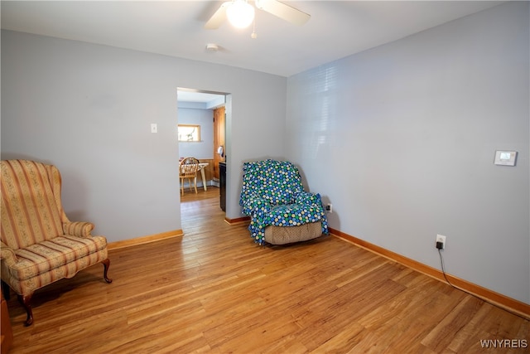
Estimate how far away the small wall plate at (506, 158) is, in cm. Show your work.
Opposite edges: (494, 158), (516, 158)
Actual size ≈ 16.9 cm
Size in the image = 516 - 494 = 22 px
Focal length ≈ 250 px
Depth = focal length * actual size / size in the image = 250 * 16.9 / 22 = 192.0 cm
